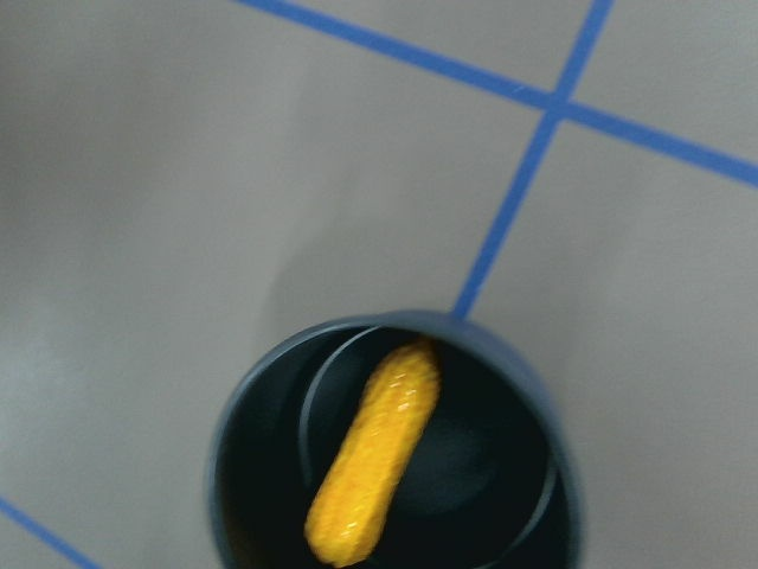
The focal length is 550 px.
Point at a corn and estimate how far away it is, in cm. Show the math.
Pixel: (400, 391)
Edges: (345, 438), (406, 464)
Size in pixels = √((406 − 345)² + (464 − 438)²) = 66 px
True size ≈ 3.5 cm
Distance from the camera = focal length × true size / size in pixels = 550 × 3.5 / 66 = 29.2 cm
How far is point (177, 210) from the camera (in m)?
0.36
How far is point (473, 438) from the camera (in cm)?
30.9
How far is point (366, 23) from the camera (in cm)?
31.6
